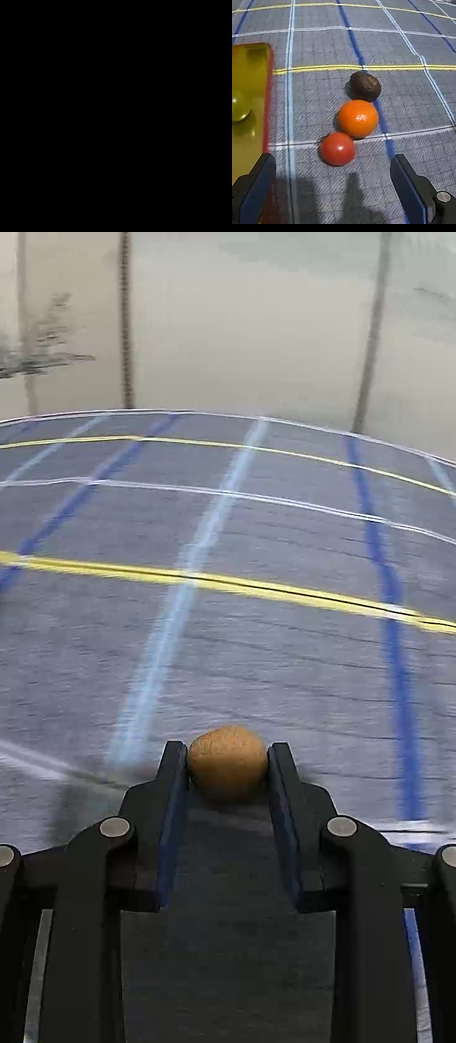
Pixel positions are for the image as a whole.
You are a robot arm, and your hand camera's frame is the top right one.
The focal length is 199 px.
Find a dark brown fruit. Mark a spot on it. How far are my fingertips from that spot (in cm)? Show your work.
Where the fingertips would meet: pixel (331, 155), depth ≈ 13.1 cm
Dark brown fruit: pixel (365, 86), depth ≈ 21.6 cm
Forward = object depth − fingertip depth = 21.6 − 13.1 = 8.5 cm
Right of the fingertips ≈ 3.8 cm
Down from the fingertips ≈ -5.4 cm
Distance = √(forward² + right² + down²) = √(8.5² + 3.8² + (-5.4)²) = 10.8 cm
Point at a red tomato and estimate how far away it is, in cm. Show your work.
Location: (338, 149)
Edges: (327, 164), (348, 136)
Apparent span = √((348 − 327)² + (164 − 136)²) = 35 px
Actual span ≈ 3.2 cm
Distance = focal length × actual span ÷ apparent span = 199 × 3.2 ÷ 35 = 18.2 cm
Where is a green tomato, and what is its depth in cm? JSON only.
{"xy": [236, 105], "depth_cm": 18.7}
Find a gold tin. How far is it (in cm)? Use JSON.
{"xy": [259, 91], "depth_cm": 23.6}
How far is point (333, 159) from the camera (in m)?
0.171
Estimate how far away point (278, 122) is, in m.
0.212
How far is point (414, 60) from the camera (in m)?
0.294
